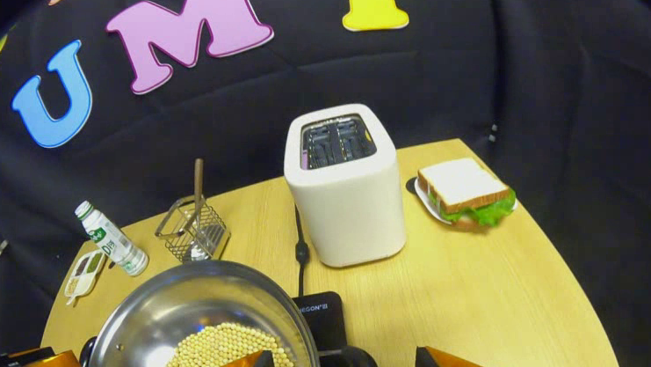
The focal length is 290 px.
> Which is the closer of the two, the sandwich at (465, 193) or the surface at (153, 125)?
The closer one is the sandwich at (465, 193).
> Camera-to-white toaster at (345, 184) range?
28.4 cm, roughly.
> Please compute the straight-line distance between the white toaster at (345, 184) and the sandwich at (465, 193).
It's about 18.8 cm.
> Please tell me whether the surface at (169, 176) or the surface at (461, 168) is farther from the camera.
That would be the surface at (169, 176).
